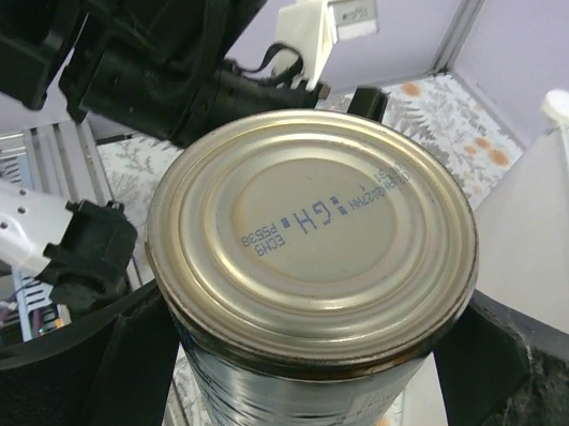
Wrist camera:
Compare pixel column 389, row 389 with pixel column 99, row 165: which one is closer to the camera?
A. pixel column 99, row 165 B. pixel column 389, row 389
B.
how far away is pixel column 389, row 389 from pixel column 102, row 395
A. 6.3 centimeters B. 0.7 centimeters C. 1.5 centimeters D. 3.0 centimeters
A.
camera to pixel column 294, row 63 longer than camera to pixel column 102, row 395?
A. Yes B. No
A.
distance camera pixel column 380, row 272
A. 9.0 centimeters B. 19.4 centimeters C. 6.1 centimeters D. 13.2 centimeters
A.
what depth is pixel column 326, row 394 at
A. 2.1 centimeters B. 4.2 centimeters C. 8.7 centimeters D. 1.0 centimeters
C.
how far away is pixel column 183, row 6 from the camera in this shot
A. 18.2 centimeters B. 31.8 centimeters
A.
Find the distance between pixel column 294, row 63 and pixel column 99, row 165.
A. 183.8 centimeters B. 21.3 centimeters C. 89.6 centimeters D. 43.7 centimeters
D.
